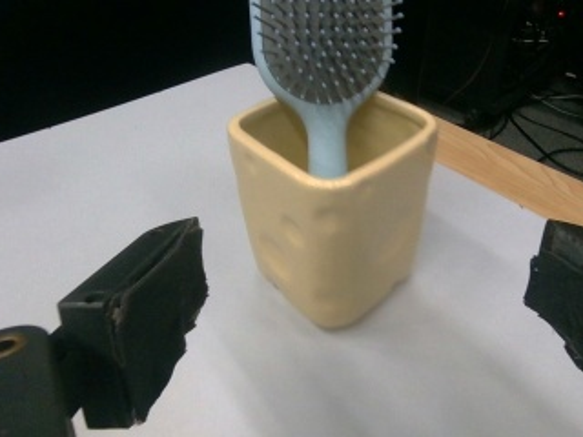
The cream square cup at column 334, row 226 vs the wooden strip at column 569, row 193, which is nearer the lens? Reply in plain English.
Looking at the cream square cup at column 334, row 226 and the wooden strip at column 569, row 193, what sits nearer the lens is the cream square cup.
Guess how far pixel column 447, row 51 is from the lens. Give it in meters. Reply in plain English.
The distance between the lens and pixel column 447, row 51 is 1.406 m.
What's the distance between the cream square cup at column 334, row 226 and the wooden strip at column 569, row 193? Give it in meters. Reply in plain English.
A straight line from the cream square cup at column 334, row 226 to the wooden strip at column 569, row 193 would be 0.279 m long.
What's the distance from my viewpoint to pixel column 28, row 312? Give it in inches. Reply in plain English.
From where the picture was taken, pixel column 28, row 312 is about 10.4 in away.
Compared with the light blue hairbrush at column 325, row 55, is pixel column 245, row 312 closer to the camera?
no
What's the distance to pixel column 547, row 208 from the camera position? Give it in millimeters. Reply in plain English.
The camera sees pixel column 547, row 208 at a depth of 318 mm.
